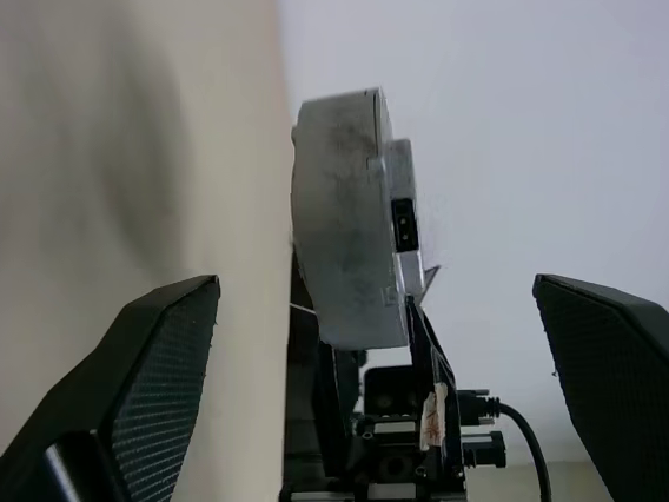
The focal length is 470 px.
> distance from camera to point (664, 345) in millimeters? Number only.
64
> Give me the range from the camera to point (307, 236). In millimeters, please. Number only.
108
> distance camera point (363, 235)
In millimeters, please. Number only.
105
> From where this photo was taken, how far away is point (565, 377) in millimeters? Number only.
90
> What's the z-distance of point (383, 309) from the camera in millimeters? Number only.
115
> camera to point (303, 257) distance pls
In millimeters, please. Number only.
110
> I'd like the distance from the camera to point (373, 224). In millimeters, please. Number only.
104
